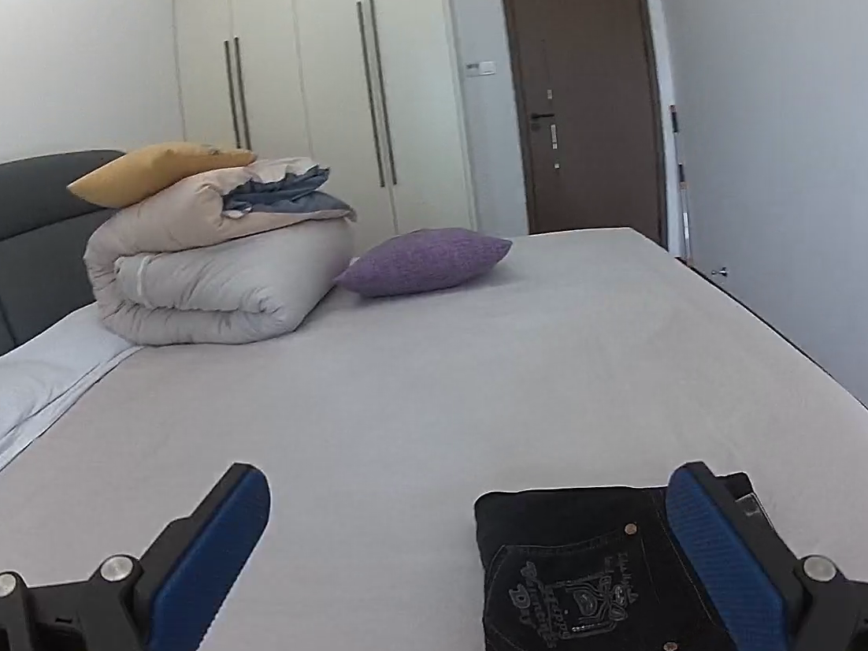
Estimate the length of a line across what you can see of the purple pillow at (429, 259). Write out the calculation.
Actual size ≈ 44.9 cm
Endpoints: (340, 274), (510, 246)
Size in pixels = √((510 − 340)² + (274 − 246)²) = 172 px
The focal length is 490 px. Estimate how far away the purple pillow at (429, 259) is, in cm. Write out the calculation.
Distance from the camera = focal length × actual size ÷ size in pixels = 490 × 44.9 ÷ 172 = 127.9 cm
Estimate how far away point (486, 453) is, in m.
0.583
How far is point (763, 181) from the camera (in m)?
1.937
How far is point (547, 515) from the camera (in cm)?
41.2
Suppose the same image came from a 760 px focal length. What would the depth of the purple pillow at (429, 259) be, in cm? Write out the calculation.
Distance from the camera = focal length × actual size ÷ size in pixels = 760 × 44.9 ÷ 172 = 198.4 cm
